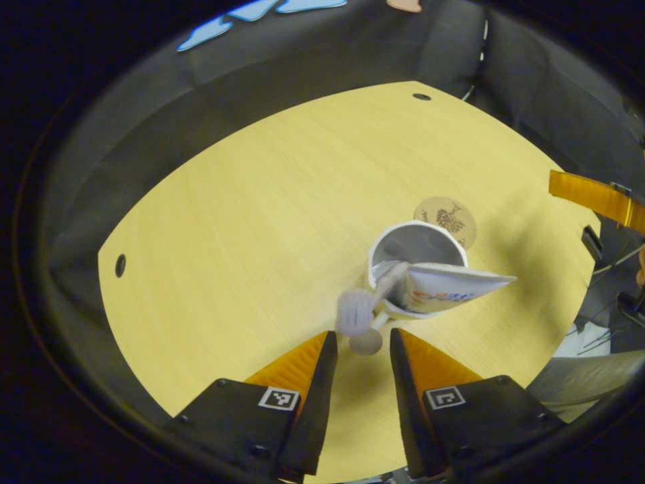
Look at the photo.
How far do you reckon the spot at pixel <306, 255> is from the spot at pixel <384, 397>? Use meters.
around 0.191m
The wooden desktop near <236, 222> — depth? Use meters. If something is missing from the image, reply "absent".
around 0.257m
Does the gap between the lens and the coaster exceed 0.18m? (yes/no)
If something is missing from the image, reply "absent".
yes
